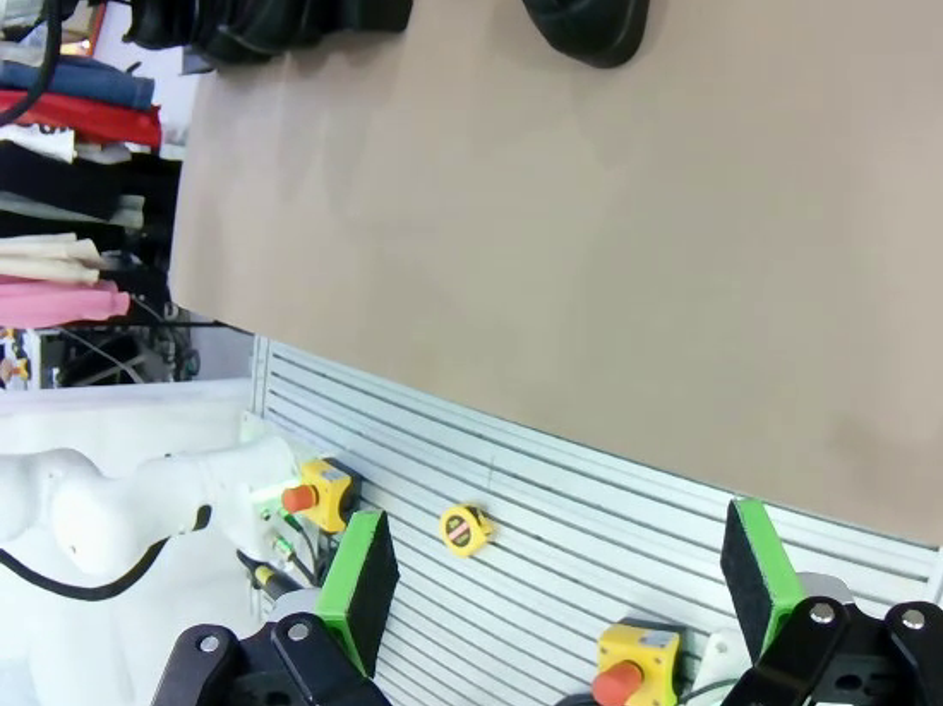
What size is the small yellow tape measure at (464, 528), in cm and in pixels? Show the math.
Physical size ≈ 5.8 cm
Endpoints: (451, 507), (478, 549)
Apparent size = √((478 − 451)² + (549 − 507)²) = 50 px
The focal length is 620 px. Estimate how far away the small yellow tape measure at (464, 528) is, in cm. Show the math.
Depth = focal length × physical size / apparent size = 620 × 5.8 / 50 = 71.9 cm
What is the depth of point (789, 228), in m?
0.38
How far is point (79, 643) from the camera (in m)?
1.47
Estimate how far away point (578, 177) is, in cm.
46.9
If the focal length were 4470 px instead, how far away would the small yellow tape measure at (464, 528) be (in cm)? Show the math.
Depth = focal length × physical size / apparent size = 4470 × 5.8 / 50 = 518.5 cm
